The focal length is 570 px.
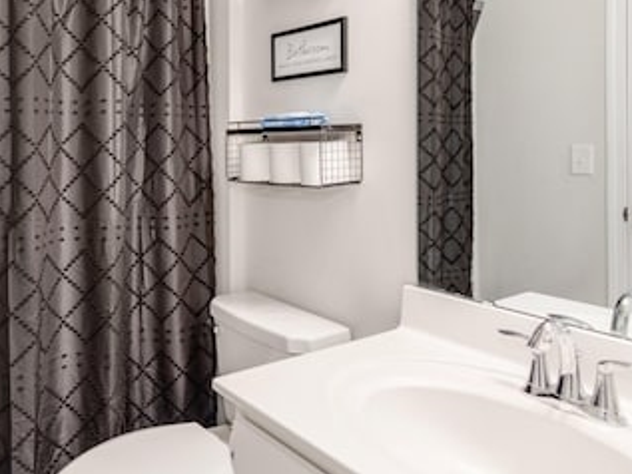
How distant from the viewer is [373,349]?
4.02ft

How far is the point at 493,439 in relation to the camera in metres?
1.06

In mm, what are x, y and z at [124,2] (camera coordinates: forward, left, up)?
(1525, 559, 687)

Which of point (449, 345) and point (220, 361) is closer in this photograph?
point (449, 345)

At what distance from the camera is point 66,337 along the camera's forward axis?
5.00ft

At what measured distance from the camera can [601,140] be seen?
3.62ft

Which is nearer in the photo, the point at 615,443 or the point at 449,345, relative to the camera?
the point at 615,443

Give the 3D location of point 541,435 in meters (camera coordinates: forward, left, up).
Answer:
(1.01, -0.33, -0.29)

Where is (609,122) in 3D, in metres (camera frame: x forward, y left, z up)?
(1.09, -0.49, 0.21)

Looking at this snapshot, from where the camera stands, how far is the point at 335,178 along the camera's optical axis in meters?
1.41

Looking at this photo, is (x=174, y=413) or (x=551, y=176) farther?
(x=174, y=413)

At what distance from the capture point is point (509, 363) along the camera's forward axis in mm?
1197

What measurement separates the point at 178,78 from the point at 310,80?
44cm

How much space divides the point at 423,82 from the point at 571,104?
0.98 feet

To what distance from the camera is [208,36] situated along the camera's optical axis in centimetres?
177

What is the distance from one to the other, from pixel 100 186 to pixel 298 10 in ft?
2.44

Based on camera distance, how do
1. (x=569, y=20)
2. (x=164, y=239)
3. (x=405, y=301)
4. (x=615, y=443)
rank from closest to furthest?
(x=615, y=443)
(x=569, y=20)
(x=405, y=301)
(x=164, y=239)

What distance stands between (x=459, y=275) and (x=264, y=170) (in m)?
0.56

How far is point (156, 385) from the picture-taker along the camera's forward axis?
176 centimetres

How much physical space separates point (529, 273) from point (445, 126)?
1.13 feet

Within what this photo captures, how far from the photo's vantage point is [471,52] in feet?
4.10

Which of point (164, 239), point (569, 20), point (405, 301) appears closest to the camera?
point (569, 20)

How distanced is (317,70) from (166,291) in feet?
2.62
